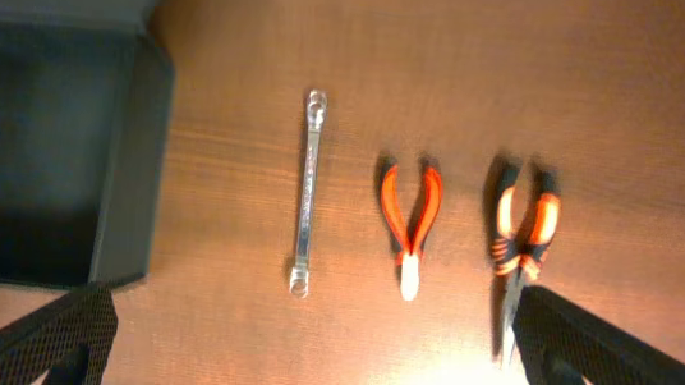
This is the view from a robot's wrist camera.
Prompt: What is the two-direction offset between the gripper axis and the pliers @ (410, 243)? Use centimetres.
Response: right by 7.9 centimetres, down by 14.1 centimetres

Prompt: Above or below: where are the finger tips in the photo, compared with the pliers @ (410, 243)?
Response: below

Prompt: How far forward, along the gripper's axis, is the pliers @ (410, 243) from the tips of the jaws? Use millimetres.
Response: ~213 millimetres

